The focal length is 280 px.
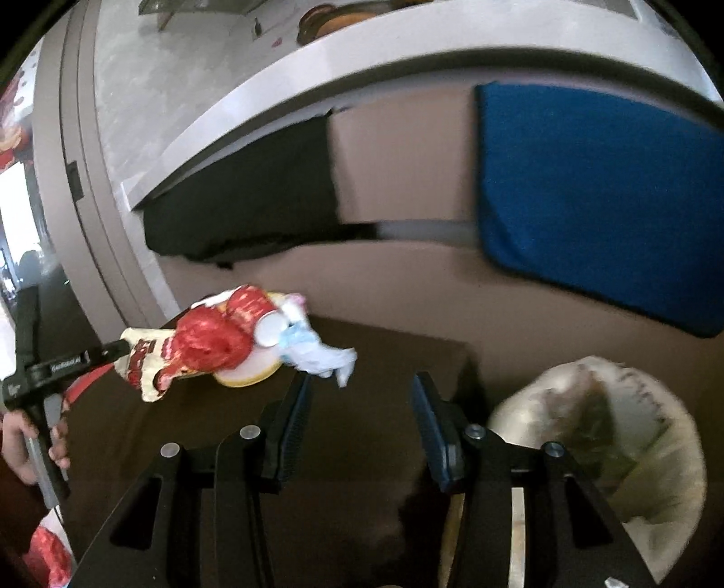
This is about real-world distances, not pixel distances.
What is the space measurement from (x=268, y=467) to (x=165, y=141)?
3.547 ft

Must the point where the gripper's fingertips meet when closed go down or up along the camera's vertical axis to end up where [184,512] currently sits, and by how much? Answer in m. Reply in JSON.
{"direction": "down", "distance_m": 0.018}

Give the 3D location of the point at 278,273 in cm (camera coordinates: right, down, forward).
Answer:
(-13.1, -5.5, 42.9)

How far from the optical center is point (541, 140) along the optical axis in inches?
6.20

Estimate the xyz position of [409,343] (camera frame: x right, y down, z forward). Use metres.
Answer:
(0.060, 0.044, 0.337)

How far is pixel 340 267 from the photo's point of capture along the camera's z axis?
0.358 meters

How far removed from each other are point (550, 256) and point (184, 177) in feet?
2.005

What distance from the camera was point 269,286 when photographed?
18.18 inches

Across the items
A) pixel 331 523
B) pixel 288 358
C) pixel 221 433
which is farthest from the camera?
pixel 288 358

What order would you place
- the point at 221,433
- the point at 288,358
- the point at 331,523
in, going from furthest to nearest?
the point at 288,358
the point at 221,433
the point at 331,523

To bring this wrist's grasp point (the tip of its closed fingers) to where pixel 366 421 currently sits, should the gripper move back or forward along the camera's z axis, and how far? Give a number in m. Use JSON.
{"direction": "forward", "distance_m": 0.122}

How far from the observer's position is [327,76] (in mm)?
192

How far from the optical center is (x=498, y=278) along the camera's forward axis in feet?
0.837

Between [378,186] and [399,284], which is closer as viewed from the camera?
[378,186]

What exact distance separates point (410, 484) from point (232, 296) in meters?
0.319

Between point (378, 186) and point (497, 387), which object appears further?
point (497, 387)

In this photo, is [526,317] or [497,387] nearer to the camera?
[526,317]

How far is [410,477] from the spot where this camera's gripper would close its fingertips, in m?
0.126

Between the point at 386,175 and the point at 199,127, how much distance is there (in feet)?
0.988

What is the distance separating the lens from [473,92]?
0.166 m

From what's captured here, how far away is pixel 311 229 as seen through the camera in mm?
328

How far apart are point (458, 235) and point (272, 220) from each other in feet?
0.765

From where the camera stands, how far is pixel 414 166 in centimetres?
23.6

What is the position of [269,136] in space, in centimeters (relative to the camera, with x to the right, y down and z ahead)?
(-11.2, -21.0, 28.2)

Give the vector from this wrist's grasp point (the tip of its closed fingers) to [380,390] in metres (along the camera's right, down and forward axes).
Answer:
(0.020, 0.049, 0.152)

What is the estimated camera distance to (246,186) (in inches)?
13.14

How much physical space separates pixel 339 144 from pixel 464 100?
137mm
